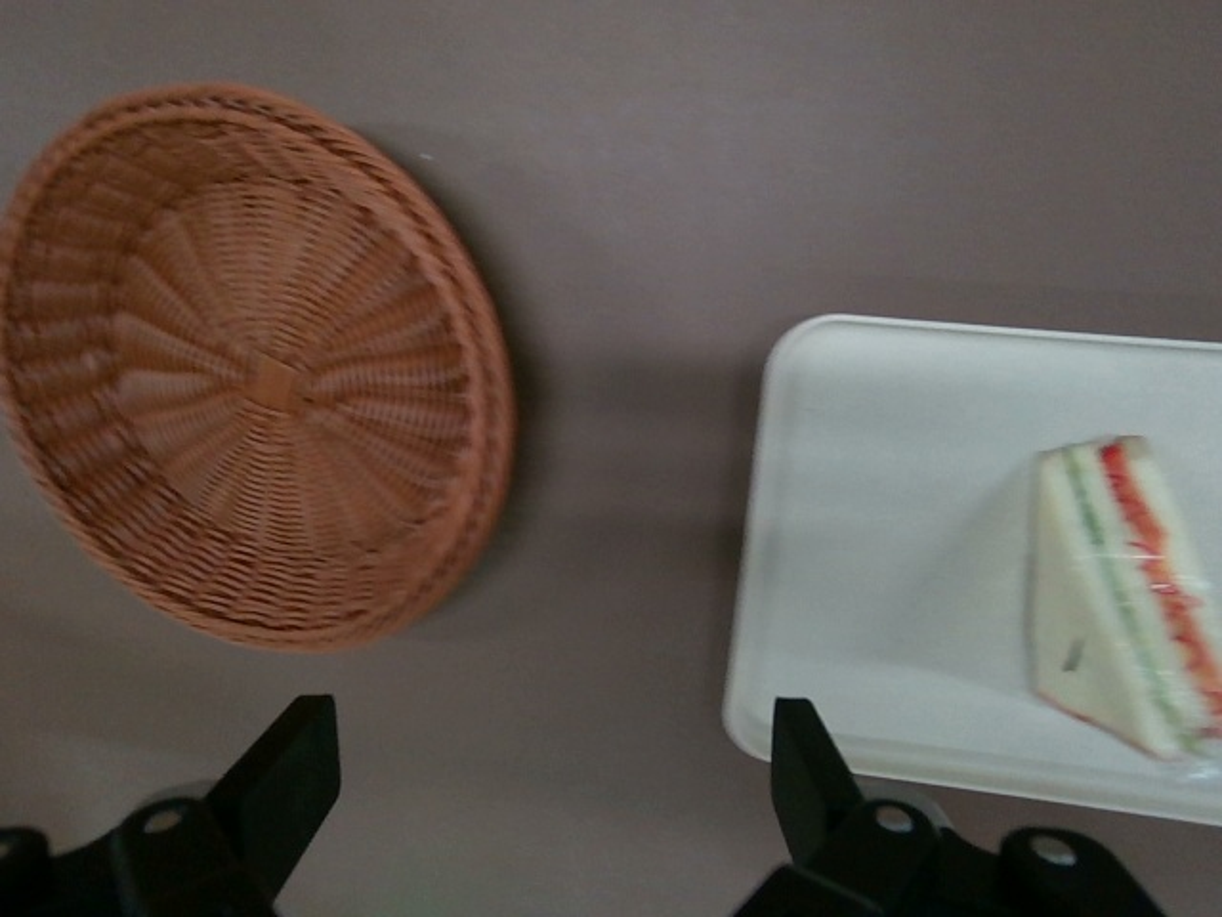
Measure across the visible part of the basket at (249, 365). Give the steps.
Real size ~ 28.6 cm
Opposite edges: (258, 94), (258, 644)
Size in pixels = 644 - 94 = 550 px
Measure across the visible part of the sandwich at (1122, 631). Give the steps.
Real size ~ 14.5 cm
Opposite edges: (1122, 438), (1122, 740)
Size in pixels = 740 - 438 = 302 px
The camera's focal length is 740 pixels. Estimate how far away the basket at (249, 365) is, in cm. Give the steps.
Depth = focal length * real size / size in pixels = 740 * 28.6 / 550 = 38.5 cm
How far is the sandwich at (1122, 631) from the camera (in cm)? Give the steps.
Depth = focal length * real size / size in pixels = 740 * 14.5 / 302 = 35.5 cm
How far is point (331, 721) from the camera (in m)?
0.148
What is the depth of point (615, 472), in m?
0.416
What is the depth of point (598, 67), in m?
0.358
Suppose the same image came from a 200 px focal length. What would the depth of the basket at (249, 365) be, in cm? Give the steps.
Depth = focal length * real size / size in pixels = 200 * 28.6 / 550 = 10.4 cm
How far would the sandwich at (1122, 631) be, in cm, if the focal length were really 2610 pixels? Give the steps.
Depth = focal length * real size / size in pixels = 2610 * 14.5 / 302 = 125.3 cm
